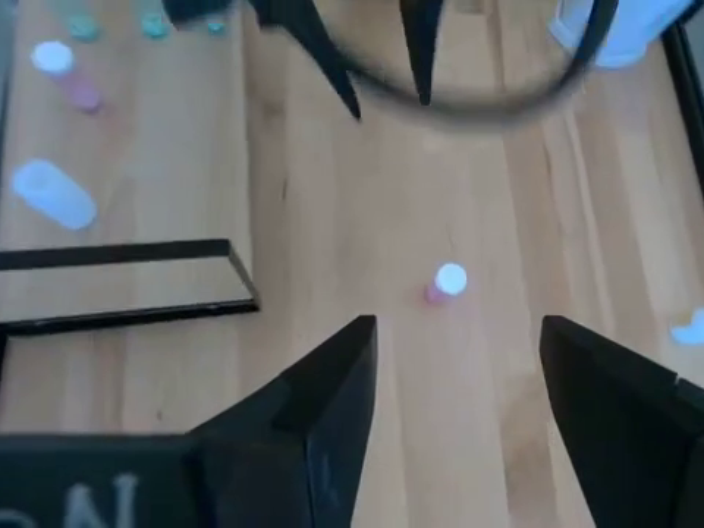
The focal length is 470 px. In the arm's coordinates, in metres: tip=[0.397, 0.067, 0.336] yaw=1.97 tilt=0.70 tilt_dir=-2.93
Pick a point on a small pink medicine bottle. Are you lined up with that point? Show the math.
Small pink medicine bottle: pixel (53, 57)
Going straight down, the gripper lands at: (362, 398)
Offset right in the image ≈ -0.251 m
Offset up in the image ≈ 0.243 m
Image right, in the arm's axes = (cos(yaw), sin(yaw)) = (cos(1.97), sin(1.97)) = (-0.389, 0.921)
Image up, in the arm's axes = (-sin(yaw), cos(yaw)) = (-0.921, -0.389)
Move = offset right * image right + offset up * image up = -0.251 * (-0.389, 0.921) + 0.243 * (-0.921, -0.389) = (-0.126, -0.326) m
Target = tip + move = (0.397, 0.067) + (-0.126, -0.326) = (0.271, -0.259) m
Length of the move = sqrt((-0.126)^2 + (-0.326)^2) = 0.350 m
Lined up (within 0.02 m)? 0.350 >= 0.02, so no
